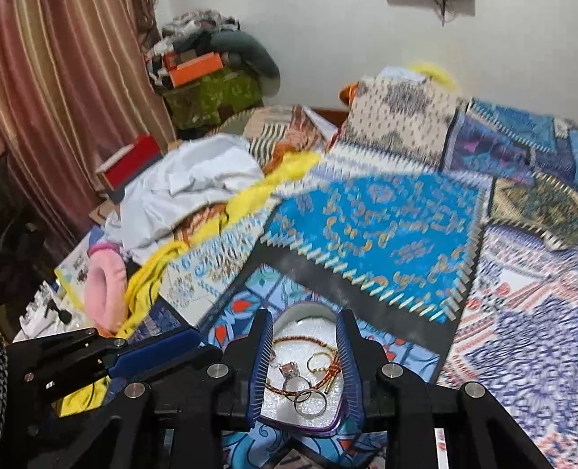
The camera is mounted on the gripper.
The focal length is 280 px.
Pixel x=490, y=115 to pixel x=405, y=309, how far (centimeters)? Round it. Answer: It's about 58 cm.
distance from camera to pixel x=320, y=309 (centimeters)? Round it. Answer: Approximately 20 cm.
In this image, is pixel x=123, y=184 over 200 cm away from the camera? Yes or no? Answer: no
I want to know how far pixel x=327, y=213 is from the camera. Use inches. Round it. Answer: I'd say 11 in.
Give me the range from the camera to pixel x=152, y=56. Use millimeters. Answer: It's roughly 1319 mm from the lens.
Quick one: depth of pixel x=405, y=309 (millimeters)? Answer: About 217 mm from the camera.
